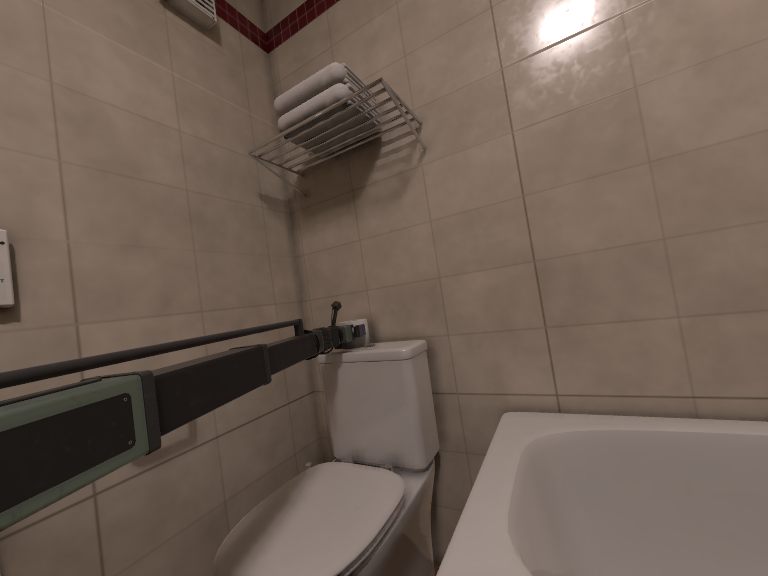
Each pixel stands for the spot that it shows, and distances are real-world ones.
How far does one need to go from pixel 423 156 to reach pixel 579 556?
120.0 cm

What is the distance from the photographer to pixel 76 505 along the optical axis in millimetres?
703

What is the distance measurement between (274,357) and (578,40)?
45.21 inches

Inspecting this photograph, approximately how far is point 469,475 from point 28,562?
109.2 cm

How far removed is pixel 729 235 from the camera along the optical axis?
2.421ft

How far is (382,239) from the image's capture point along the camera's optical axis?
46.86 inches

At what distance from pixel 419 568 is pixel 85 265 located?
49.03 inches

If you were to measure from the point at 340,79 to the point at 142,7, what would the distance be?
0.674 metres

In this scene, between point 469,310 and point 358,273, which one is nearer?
point 469,310

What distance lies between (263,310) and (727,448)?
4.460ft

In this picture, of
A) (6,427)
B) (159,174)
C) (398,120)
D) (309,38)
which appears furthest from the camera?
(309,38)

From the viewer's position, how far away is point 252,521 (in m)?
0.776

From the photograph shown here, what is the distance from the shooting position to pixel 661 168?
793mm

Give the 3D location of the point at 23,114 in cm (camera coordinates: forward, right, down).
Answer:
(72.2, -82.7, -39.8)

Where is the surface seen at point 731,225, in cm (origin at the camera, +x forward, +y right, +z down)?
(73.6, 81.2, -14.6)

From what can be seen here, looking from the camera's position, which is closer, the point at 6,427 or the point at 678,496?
the point at 6,427

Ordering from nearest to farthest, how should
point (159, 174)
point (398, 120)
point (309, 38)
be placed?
point (159, 174) → point (398, 120) → point (309, 38)

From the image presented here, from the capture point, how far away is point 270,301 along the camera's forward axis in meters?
1.251

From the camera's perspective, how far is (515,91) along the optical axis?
95.0 cm

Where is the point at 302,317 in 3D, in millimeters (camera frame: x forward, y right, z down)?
(1389, -360, 130)

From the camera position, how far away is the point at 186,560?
34.25 inches

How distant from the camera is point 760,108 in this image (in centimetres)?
70.7

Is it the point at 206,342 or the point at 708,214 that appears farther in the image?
the point at 708,214
